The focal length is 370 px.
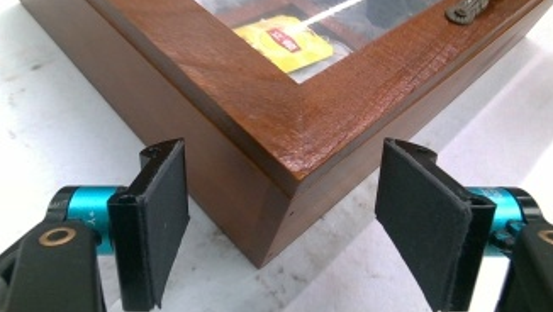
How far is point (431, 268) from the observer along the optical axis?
3.24 inches

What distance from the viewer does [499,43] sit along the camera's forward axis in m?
0.181

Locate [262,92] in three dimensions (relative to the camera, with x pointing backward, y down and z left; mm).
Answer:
(-99, -17, 4)

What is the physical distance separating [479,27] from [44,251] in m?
0.154

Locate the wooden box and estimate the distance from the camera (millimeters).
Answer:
(290, 121), 95 millimeters

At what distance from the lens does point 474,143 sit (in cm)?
19.2

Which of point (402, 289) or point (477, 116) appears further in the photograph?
point (477, 116)

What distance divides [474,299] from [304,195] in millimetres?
82

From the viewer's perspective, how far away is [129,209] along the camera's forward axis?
0.068 metres

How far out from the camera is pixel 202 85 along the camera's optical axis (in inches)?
3.79

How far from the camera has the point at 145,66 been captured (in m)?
0.113

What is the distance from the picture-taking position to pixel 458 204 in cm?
7.3

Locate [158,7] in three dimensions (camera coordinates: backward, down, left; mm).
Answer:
(-112, -46, 37)

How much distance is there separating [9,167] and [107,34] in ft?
0.216

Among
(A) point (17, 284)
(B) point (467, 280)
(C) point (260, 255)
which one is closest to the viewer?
(A) point (17, 284)

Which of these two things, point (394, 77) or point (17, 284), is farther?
point (394, 77)

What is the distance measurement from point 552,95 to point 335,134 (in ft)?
0.666

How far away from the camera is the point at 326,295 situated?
0.424 feet
